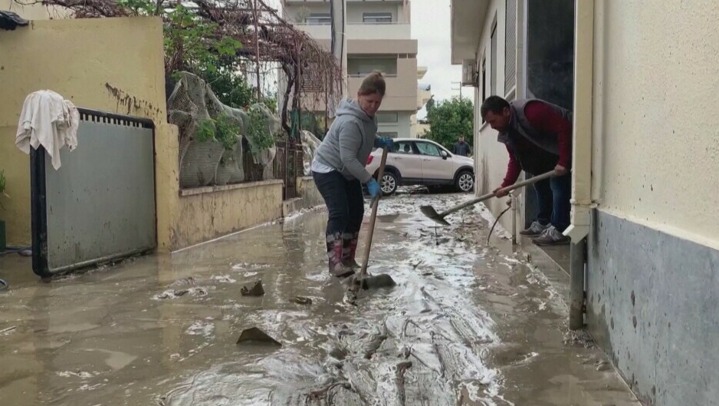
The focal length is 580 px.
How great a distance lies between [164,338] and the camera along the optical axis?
10.1 feet

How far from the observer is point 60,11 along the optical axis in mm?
9892

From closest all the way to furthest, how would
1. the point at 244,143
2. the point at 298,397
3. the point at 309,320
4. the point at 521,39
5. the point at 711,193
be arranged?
the point at 711,193 < the point at 298,397 < the point at 309,320 < the point at 521,39 < the point at 244,143

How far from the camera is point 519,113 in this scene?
4626 mm

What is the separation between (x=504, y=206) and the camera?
8.19 metres

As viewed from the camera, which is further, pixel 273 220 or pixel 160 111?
pixel 273 220

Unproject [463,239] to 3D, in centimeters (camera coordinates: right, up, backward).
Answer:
(124, -43, -693)

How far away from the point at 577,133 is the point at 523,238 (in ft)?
8.88

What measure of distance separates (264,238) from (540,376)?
525 cm

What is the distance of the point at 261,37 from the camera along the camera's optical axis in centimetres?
944

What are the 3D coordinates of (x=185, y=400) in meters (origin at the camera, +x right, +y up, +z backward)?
(-0.68, -0.77, -2.27)

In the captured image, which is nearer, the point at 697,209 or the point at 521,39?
the point at 697,209

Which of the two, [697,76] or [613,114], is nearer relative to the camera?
[697,76]

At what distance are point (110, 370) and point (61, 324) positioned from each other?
989 millimetres

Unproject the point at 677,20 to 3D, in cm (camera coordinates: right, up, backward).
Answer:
(105, 60, -192)

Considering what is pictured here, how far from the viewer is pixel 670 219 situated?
195 cm

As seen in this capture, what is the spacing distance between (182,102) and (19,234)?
2278 mm

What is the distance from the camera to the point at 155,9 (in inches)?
288

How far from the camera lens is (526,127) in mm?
4619

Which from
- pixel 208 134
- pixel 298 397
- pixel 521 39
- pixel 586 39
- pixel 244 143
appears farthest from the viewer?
pixel 244 143

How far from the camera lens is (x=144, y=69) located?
6022 mm

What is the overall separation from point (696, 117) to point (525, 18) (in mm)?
3929

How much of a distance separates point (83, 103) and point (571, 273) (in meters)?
5.26
